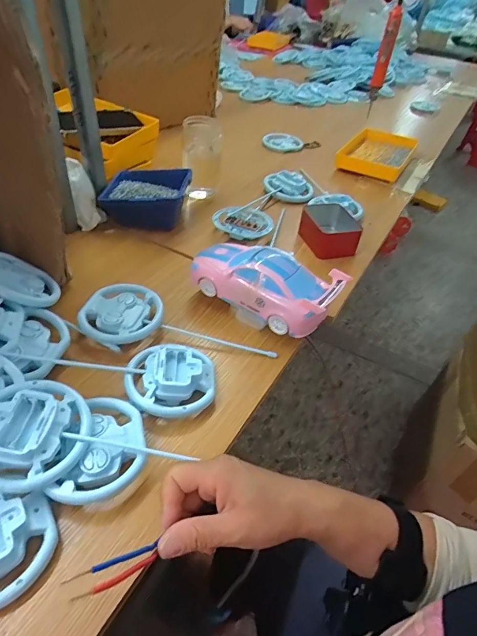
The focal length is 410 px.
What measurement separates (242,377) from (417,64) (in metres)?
0.970

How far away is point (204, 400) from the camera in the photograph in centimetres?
44.7

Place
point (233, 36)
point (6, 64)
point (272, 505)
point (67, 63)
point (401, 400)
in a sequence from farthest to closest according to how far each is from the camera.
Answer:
point (233, 36) > point (401, 400) > point (67, 63) > point (6, 64) > point (272, 505)

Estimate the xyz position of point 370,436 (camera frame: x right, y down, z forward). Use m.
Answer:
(0.412, 0.371, 1.278)

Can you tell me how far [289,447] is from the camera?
4.088 ft

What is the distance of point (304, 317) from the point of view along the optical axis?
473mm

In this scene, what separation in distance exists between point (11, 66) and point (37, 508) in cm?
41.7

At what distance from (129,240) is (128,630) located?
32.47 inches

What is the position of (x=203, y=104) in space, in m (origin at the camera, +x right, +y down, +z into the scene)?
(-0.088, -0.533, 1.022)

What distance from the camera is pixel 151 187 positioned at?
701mm

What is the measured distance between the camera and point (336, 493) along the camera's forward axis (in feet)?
1.055

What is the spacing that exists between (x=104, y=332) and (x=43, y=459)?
0.586ft

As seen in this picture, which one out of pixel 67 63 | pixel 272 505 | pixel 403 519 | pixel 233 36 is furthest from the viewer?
pixel 233 36

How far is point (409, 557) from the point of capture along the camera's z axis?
0.316 metres

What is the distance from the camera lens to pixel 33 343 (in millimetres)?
464

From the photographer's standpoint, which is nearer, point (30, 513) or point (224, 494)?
point (224, 494)

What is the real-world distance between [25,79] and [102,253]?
290mm

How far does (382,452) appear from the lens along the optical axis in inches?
49.07

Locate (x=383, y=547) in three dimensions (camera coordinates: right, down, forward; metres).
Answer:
(0.113, 0.179, 0.319)

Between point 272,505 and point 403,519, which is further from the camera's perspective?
point 403,519

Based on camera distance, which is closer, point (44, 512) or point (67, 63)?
point (44, 512)

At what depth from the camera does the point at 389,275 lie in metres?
1.714

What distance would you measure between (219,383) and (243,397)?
0.034m
